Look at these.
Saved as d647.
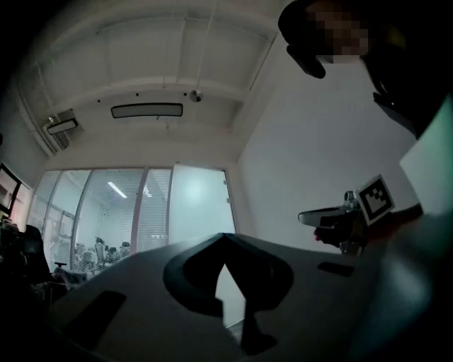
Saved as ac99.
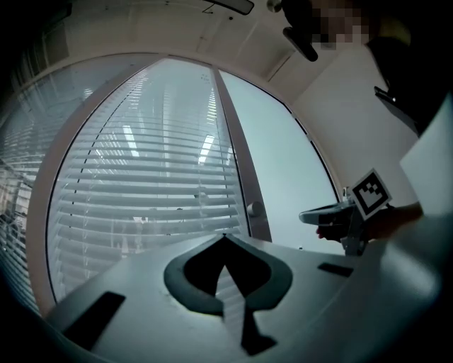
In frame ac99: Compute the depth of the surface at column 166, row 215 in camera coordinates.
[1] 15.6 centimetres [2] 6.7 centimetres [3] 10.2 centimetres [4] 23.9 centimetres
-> 1
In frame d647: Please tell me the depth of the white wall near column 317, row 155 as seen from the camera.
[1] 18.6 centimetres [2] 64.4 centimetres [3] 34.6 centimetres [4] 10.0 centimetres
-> 2
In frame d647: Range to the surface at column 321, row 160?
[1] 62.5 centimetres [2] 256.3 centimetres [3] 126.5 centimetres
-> 1
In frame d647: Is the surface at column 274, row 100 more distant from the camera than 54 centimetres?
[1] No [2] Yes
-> 2
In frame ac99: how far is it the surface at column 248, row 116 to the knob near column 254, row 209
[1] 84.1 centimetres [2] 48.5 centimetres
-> 2
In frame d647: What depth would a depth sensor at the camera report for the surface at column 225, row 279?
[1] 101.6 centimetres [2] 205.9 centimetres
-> 1
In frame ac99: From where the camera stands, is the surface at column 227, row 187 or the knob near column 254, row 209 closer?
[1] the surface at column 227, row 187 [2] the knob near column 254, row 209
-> 2
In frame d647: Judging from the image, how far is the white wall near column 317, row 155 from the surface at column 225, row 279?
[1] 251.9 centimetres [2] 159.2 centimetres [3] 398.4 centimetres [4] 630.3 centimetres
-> 2
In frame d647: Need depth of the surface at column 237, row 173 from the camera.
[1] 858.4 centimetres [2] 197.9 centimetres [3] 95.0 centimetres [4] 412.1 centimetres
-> 2
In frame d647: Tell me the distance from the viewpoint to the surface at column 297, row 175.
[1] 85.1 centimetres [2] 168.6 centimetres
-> 1
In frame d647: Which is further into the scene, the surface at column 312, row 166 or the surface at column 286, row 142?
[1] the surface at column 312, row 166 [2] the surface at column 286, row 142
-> 2
